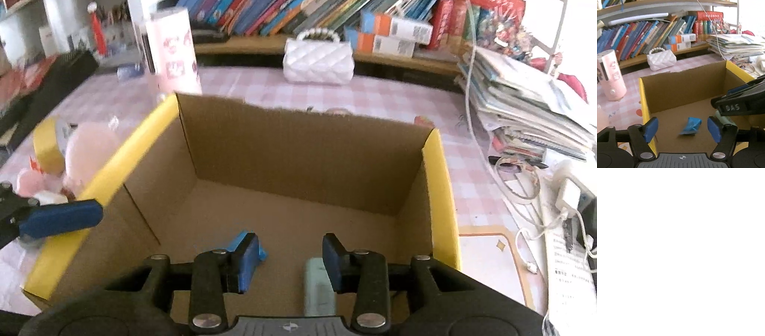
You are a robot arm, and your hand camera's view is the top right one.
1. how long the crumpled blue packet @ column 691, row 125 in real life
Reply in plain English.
Along its longest axis, the crumpled blue packet @ column 691, row 125 measures 4.6 cm.
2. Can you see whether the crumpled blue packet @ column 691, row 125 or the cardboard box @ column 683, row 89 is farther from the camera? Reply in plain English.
Checking the crumpled blue packet @ column 691, row 125 against the cardboard box @ column 683, row 89, the farther from the camera turns out to be the cardboard box.
